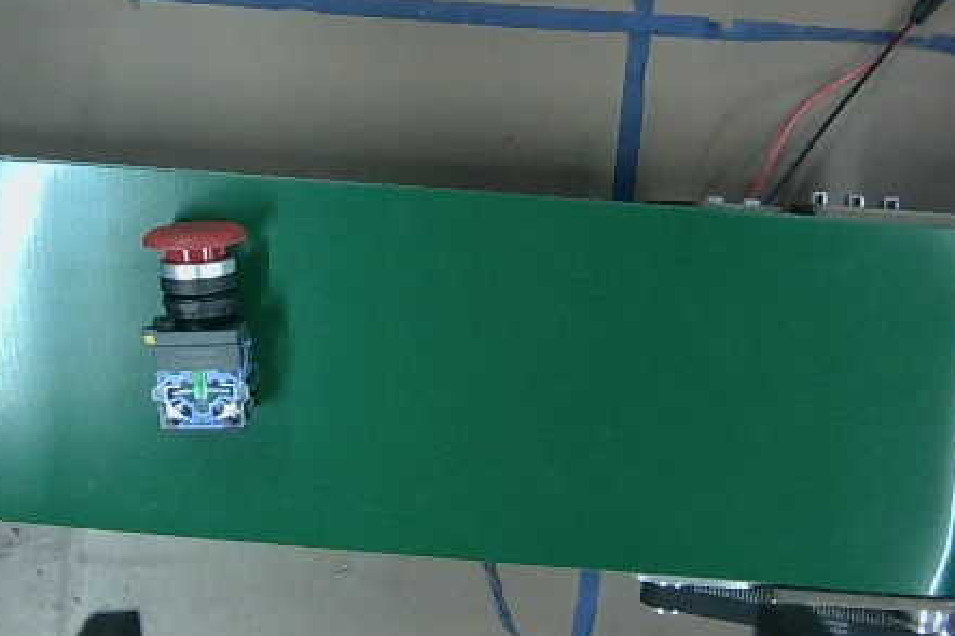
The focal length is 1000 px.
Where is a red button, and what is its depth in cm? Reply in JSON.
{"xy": [184, 242], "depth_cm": 37.9}
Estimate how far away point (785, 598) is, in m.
0.40
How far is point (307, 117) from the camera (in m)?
0.46
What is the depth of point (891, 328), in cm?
39.6
